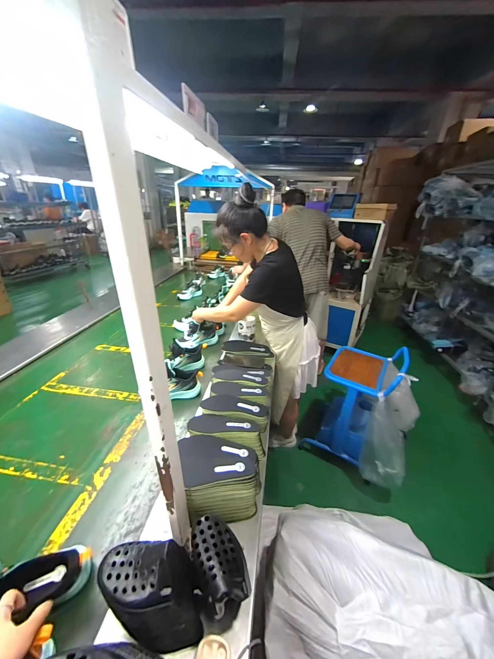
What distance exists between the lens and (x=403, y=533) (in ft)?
3.015

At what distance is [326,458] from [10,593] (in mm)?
1393

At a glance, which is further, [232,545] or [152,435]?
[232,545]

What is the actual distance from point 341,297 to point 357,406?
1042 mm

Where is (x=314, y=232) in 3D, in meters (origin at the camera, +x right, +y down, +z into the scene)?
(0.440, -0.637, 1.680)

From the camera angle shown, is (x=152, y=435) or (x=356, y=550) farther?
(x=356, y=550)

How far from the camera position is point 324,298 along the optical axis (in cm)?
181.0

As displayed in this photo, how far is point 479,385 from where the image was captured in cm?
190.6

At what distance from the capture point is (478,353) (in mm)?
1940

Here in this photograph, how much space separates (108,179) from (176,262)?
259.3 cm

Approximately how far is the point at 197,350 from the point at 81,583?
0.721 m

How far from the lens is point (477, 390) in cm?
192.2

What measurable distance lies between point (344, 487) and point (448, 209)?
2251 mm

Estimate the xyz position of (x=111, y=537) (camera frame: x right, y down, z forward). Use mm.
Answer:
(-279, 429, 528)

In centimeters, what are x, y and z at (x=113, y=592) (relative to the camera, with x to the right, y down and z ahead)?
(-18.6, 36.7, 35.7)

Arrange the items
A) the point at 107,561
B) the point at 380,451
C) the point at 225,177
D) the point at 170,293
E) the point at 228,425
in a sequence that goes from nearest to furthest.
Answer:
the point at 107,561
the point at 228,425
the point at 380,451
the point at 170,293
the point at 225,177

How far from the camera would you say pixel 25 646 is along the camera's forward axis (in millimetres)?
315

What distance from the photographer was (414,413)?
4.708 feet

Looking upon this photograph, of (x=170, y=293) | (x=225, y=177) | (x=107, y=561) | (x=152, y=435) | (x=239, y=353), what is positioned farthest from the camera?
(x=225, y=177)

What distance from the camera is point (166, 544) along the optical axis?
37.4 cm

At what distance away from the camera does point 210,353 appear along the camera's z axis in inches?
47.91

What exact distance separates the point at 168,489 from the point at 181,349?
2.109 feet

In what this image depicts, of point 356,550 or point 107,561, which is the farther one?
point 356,550
